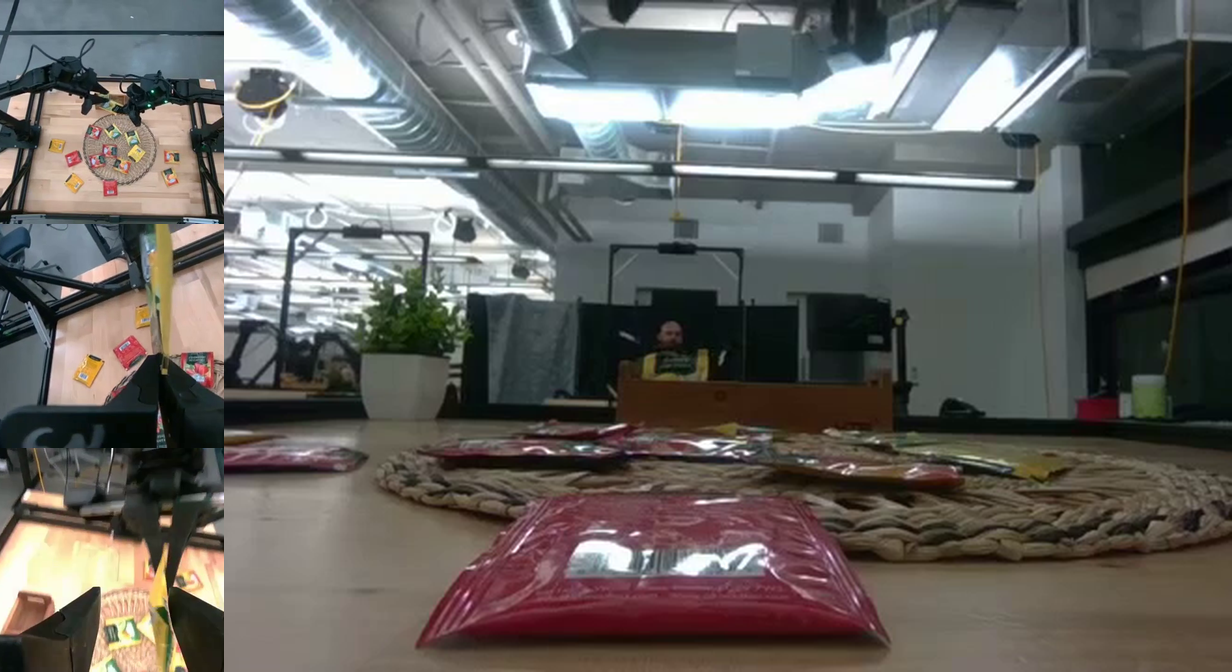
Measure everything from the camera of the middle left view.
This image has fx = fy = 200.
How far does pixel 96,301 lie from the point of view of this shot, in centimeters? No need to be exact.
66
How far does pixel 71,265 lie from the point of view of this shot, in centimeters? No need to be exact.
256
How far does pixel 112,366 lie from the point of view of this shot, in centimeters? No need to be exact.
51
